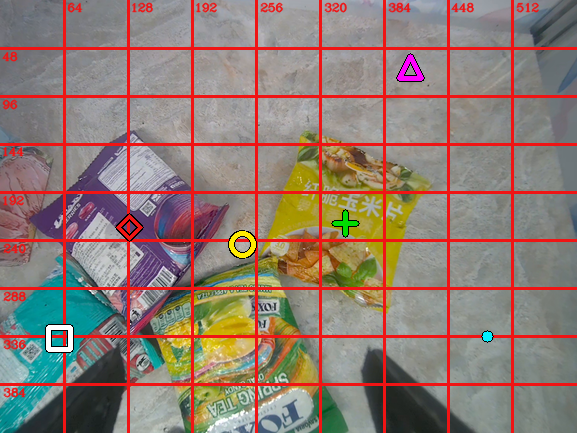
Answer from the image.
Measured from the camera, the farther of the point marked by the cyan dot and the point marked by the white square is the point marked by the cyan dot.
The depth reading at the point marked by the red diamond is 213 mm.
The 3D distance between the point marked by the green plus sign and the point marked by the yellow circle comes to 105 mm.
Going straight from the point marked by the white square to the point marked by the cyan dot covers 403 mm.
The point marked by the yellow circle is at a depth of 266 mm.
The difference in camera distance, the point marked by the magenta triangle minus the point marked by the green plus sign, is 120 mm.
